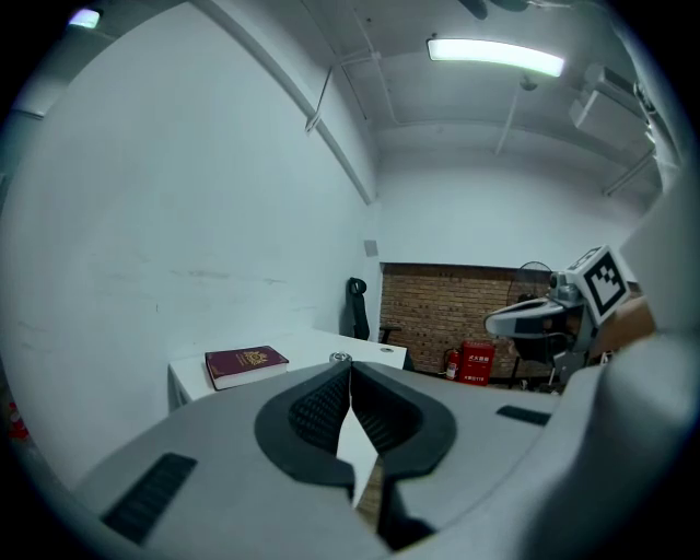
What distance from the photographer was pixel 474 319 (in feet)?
5.762

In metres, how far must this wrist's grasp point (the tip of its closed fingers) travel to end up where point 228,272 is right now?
0.641

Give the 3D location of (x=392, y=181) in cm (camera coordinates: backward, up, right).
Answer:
(-211.5, 141.4, 60.3)

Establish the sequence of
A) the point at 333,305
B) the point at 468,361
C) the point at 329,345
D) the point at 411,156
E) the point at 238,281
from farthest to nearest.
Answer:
the point at 411,156, the point at 468,361, the point at 333,305, the point at 329,345, the point at 238,281

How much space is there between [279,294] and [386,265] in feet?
5.566

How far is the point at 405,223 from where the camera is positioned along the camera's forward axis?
1.996 meters

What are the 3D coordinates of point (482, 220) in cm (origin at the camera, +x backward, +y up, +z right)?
(-164.1, 73.2, 163.0)

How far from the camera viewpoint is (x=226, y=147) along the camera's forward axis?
1.454 ft

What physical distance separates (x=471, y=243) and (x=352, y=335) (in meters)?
1.778

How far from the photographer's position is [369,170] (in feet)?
5.987

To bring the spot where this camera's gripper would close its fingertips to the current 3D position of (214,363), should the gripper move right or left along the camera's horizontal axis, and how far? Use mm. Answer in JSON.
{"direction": "left", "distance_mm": 382}

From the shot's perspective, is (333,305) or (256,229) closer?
(256,229)

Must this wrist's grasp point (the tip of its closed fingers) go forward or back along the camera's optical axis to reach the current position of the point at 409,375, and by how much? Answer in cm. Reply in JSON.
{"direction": "back", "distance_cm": 2.8}

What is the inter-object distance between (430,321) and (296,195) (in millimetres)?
2000

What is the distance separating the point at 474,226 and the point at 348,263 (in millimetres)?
1602

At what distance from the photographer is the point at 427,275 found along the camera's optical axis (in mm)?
2023

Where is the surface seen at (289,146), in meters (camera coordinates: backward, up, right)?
(-0.739, 0.744, -0.335)

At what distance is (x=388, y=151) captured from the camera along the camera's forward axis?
2.178m

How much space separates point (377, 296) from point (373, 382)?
2.121 meters

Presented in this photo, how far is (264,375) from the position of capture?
0.413 metres

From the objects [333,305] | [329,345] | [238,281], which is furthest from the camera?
[333,305]

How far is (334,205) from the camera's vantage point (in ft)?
4.107

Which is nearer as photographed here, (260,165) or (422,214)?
(260,165)

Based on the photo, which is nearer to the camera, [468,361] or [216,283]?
[216,283]

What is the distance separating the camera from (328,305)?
1272 mm

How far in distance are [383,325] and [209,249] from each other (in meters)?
2.079

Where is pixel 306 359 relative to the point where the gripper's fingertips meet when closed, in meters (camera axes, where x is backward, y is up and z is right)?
(-0.496, -0.261, -0.178)
